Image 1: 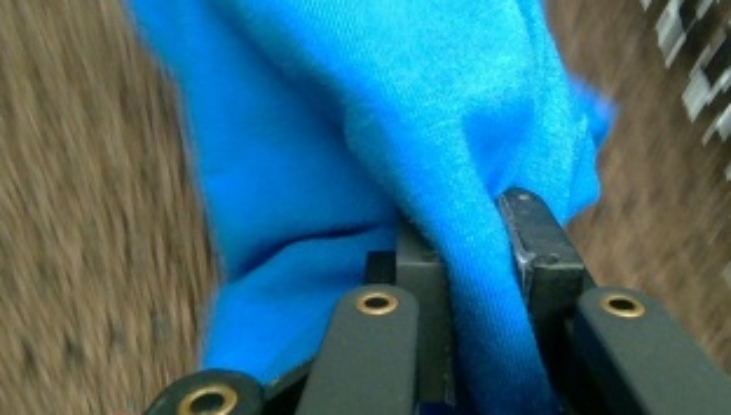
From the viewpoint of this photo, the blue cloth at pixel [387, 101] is 9 centimeters away.
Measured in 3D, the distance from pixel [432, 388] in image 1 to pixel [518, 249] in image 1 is 3 centimeters.
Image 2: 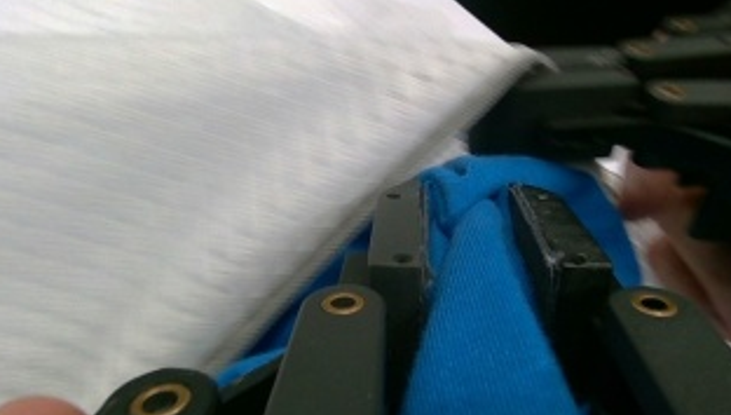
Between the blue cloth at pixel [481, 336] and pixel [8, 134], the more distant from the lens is pixel [8, 134].
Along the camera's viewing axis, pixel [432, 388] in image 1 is 8 centimeters out.
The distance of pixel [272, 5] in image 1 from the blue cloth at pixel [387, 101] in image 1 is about 3 centimeters.
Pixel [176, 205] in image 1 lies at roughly 19 centimeters from the camera.
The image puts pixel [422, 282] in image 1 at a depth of 8 centimeters.
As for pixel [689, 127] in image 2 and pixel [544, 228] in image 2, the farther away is pixel [689, 127] in image 2.
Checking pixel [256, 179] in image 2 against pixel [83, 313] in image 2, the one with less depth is pixel [83, 313] in image 2.
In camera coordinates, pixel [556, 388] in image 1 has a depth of 8 centimeters.
